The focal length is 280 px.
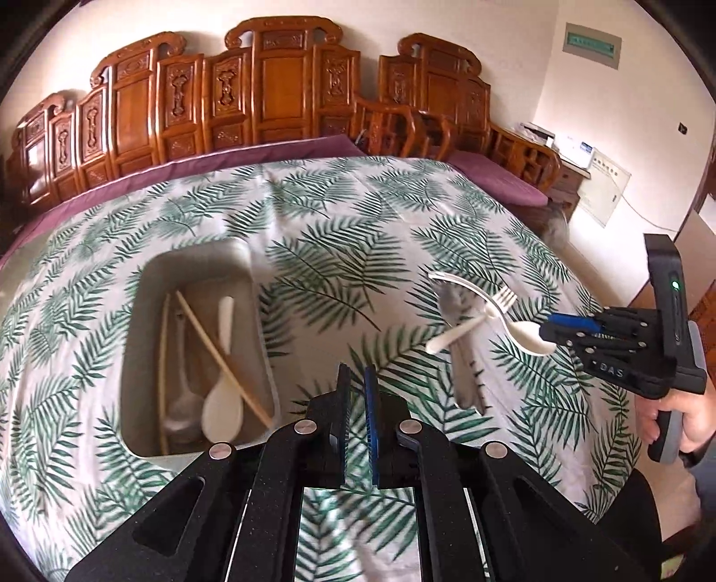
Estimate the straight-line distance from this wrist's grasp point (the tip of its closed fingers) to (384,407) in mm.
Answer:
41

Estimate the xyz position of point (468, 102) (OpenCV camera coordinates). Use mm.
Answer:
(611, -1114, 1121)

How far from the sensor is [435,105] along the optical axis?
3.614 feet

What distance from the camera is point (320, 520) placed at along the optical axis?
0.487 ft

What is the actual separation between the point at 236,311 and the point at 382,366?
0.501ft

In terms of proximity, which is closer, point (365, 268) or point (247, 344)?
point (247, 344)

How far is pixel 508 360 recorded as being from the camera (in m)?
0.259

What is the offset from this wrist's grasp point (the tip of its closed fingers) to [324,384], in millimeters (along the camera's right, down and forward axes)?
(-27, 32, 93)

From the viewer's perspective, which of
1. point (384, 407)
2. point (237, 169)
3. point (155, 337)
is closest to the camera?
point (384, 407)

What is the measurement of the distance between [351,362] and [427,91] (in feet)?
4.688

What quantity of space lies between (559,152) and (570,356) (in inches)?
70.07

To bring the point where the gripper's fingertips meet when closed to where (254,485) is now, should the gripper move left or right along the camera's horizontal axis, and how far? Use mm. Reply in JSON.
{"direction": "left", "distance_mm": 25}

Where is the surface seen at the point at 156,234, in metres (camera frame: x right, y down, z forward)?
(-0.317, -0.111, 0.338)

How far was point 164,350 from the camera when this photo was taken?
0.709 feet

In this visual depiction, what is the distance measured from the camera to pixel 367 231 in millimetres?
384

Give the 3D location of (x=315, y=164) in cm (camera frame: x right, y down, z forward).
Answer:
(-9.2, -30.8, 54.6)

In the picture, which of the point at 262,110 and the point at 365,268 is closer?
the point at 365,268

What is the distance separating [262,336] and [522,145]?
1.476m

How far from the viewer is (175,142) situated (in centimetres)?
83.7

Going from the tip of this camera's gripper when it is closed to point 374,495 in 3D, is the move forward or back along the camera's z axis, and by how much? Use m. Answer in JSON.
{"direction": "forward", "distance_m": 0.035}

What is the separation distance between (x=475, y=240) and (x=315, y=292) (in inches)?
10.87

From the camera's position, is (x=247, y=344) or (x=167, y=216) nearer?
(x=247, y=344)

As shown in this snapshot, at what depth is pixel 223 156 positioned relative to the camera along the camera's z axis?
0.866 meters

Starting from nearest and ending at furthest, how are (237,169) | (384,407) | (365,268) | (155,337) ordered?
(384,407), (155,337), (365,268), (237,169)

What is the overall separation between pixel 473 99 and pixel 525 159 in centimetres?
45.6

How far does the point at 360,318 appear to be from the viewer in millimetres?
276

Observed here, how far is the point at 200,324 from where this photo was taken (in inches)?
9.49
